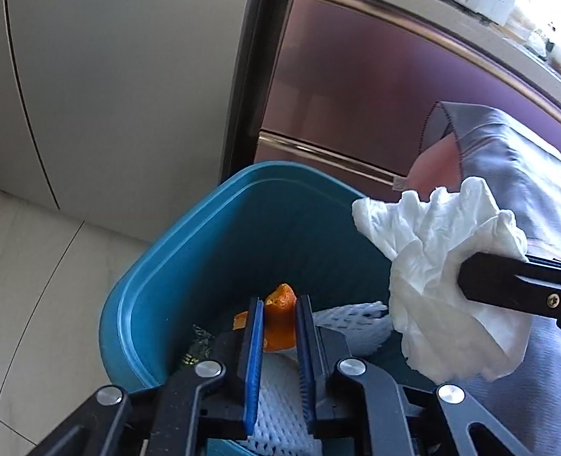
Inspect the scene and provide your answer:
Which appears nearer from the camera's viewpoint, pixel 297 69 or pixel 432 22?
pixel 432 22

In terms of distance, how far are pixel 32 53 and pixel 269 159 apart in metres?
0.575

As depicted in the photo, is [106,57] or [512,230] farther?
[106,57]

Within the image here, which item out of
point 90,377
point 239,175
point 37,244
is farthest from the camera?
point 37,244

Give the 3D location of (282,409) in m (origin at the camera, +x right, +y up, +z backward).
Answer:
(0.002, -0.129, -0.204)

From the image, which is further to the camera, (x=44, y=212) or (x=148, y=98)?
(x=44, y=212)

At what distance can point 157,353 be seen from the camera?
21.3 cm

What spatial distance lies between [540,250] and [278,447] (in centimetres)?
21.9

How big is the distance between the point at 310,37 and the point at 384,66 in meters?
0.136

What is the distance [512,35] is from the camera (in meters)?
0.587

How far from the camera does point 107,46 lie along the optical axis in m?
0.429

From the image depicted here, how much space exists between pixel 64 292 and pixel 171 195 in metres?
0.445

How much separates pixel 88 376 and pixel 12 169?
65.3cm

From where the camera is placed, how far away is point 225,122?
53.0 cm

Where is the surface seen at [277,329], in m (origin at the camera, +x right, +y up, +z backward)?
(-0.001, -0.041, -0.128)

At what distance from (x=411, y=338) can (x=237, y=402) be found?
0.277ft

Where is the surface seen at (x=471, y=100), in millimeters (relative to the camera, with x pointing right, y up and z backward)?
(351, 233, -485)

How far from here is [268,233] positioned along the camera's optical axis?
267mm

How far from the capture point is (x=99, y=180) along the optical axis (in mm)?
698

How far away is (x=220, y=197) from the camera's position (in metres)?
0.208

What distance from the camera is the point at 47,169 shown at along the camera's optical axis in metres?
0.700

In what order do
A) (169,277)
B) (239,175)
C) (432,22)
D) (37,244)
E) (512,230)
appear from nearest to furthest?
(512,230)
(169,277)
(239,175)
(432,22)
(37,244)

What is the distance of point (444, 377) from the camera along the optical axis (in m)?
0.119
